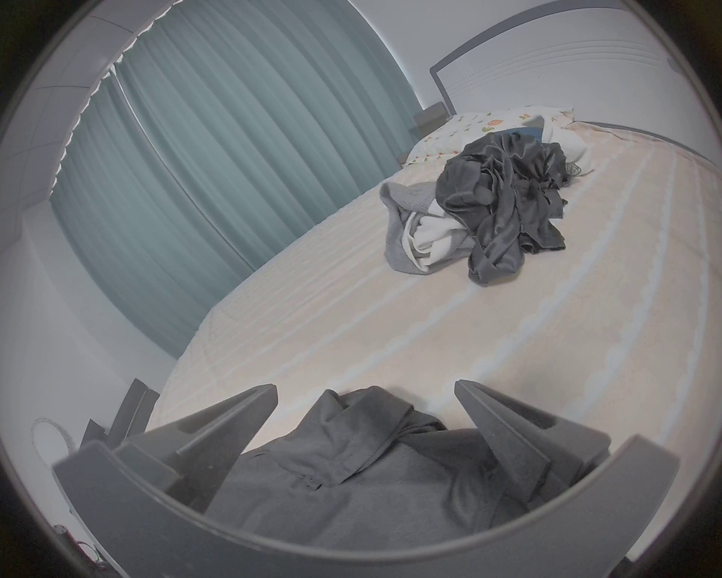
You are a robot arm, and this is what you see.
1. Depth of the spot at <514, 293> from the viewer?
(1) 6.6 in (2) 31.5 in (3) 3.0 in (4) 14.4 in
1
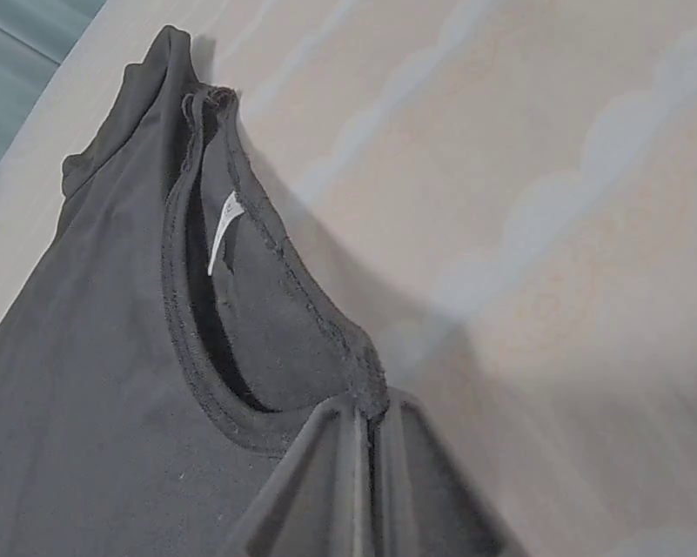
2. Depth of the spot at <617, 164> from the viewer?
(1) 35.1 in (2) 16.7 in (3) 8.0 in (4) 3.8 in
4
